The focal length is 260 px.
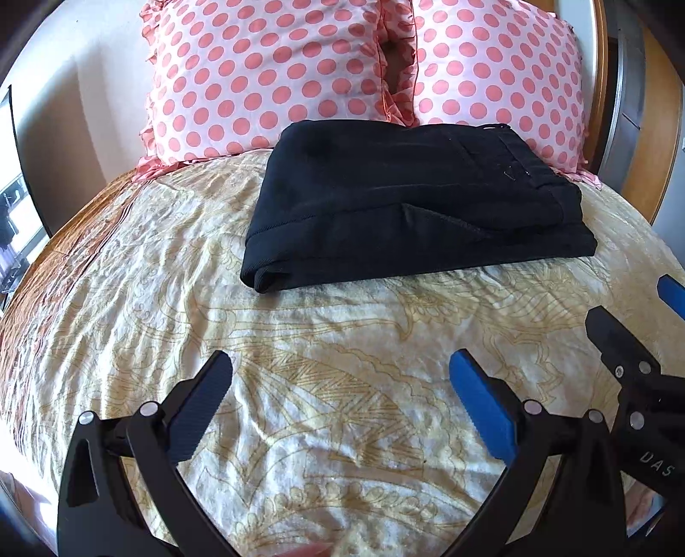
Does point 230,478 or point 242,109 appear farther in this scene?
point 242,109

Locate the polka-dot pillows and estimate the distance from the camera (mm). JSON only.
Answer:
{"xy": [266, 77], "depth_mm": 297}

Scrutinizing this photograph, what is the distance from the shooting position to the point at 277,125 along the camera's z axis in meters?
0.34

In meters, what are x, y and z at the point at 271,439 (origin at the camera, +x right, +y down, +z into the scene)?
(-0.031, 0.069, 0.097)

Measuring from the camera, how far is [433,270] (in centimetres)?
16.4

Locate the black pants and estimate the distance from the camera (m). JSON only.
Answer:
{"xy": [411, 202], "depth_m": 0.156}

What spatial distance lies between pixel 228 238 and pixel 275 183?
58mm

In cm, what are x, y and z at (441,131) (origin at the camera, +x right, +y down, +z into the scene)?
(12.2, -18.3, 27.1)

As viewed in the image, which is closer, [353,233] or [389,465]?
[389,465]

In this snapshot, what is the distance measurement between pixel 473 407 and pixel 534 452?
0.122 feet

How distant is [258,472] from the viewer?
86 mm

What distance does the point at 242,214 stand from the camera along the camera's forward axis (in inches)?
8.70

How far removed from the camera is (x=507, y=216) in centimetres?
15.8

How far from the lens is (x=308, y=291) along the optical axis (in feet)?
0.53

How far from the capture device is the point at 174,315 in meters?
0.15

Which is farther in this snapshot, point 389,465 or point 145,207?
point 145,207

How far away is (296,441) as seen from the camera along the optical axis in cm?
9.6

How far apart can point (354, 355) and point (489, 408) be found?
7.1cm

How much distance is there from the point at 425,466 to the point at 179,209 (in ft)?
1.05
